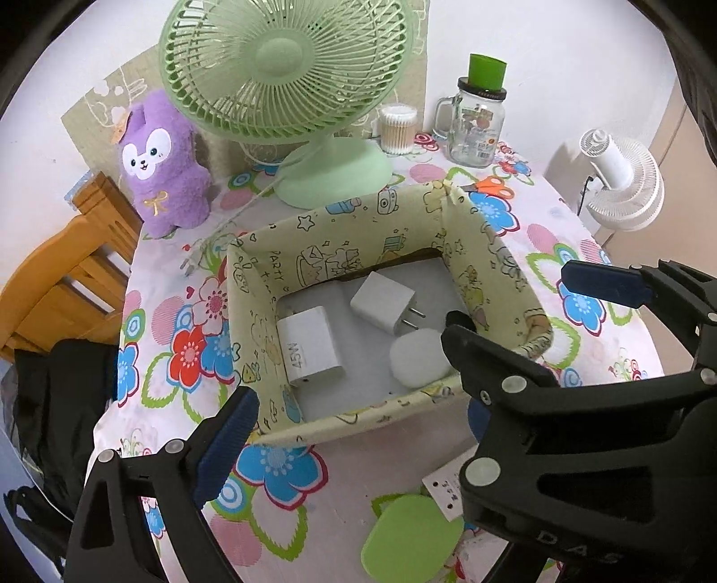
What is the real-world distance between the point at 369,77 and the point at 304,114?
0.065 metres

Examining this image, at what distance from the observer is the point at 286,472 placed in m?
0.202

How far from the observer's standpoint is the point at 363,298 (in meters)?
0.239

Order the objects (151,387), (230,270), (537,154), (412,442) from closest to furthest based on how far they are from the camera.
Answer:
(230,270), (412,442), (151,387), (537,154)

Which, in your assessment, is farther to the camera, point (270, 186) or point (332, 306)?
point (270, 186)

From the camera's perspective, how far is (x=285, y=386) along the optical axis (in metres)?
0.197

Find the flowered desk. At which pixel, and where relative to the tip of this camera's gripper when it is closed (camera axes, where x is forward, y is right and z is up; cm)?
(179,359), offset (12.4, -20.0, -1.6)

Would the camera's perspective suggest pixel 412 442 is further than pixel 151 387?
No

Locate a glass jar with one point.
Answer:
(475,126)

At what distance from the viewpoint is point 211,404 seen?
0.232 meters

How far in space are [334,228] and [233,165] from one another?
12.59 inches

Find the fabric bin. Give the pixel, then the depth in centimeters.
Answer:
(251, 314), 18.2 centimeters

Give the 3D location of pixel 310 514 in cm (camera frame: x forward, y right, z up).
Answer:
(18.5, -4.3, -17.1)

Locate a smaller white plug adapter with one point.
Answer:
[383,303]

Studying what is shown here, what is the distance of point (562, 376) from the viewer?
221mm

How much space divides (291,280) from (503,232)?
262mm

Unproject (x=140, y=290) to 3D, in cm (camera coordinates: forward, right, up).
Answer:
(30.3, -32.0, 3.3)

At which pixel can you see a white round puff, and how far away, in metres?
[419, 359], 0.213 metres

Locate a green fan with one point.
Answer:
(291, 67)

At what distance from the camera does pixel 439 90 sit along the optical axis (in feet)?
1.173

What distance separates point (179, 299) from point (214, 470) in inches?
11.44

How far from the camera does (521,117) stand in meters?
0.427

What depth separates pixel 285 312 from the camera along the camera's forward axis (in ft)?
0.843
